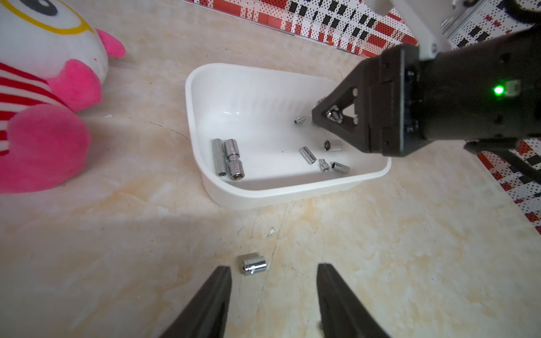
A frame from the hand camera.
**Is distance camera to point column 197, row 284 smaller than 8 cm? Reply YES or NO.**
NO

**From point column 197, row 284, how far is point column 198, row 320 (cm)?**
12.5 cm

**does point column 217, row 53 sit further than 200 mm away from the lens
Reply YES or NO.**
YES

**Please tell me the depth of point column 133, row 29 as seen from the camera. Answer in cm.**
30.4 cm

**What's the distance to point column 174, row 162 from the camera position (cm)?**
21.4 cm

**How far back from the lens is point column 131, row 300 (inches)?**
5.8 in

